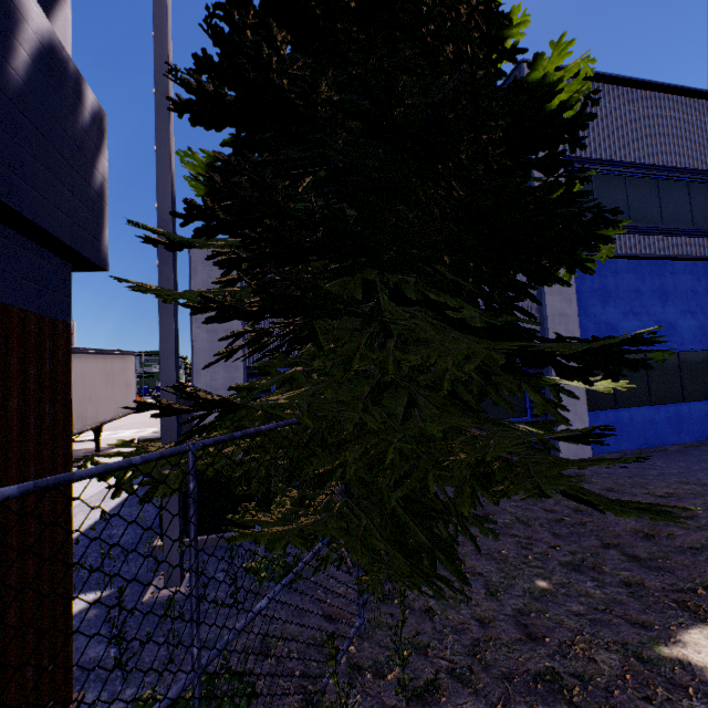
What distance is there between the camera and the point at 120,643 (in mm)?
2982

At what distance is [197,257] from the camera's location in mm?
6914

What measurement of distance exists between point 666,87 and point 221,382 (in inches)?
571

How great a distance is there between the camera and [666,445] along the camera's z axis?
30.6 ft

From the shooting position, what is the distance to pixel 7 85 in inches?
79.8

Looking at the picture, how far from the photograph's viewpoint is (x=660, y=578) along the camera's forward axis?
3.99 m

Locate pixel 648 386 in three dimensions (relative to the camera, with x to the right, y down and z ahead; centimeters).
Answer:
(793, 88, 952)

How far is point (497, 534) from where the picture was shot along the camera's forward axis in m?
4.13

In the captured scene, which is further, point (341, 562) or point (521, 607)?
point (521, 607)

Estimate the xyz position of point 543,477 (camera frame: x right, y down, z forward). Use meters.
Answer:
(1.22, 0.79, 2.27)

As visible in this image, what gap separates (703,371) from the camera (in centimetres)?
1003

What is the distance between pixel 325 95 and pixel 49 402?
3.24 metres

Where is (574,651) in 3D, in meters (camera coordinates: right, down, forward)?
(1.90, 2.55, 3.04)

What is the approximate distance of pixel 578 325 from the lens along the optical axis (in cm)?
879

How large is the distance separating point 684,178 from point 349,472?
1383cm

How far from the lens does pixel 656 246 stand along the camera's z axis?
9.84 m

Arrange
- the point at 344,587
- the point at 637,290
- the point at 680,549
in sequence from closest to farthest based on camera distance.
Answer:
the point at 344,587
the point at 680,549
the point at 637,290

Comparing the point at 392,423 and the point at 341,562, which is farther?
the point at 341,562

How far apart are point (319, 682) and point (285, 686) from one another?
267mm

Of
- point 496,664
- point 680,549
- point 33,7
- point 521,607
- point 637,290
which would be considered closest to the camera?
point 33,7

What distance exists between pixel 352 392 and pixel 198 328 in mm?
4754

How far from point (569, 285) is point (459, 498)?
1.97 metres

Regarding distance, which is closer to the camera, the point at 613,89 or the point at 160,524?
the point at 160,524
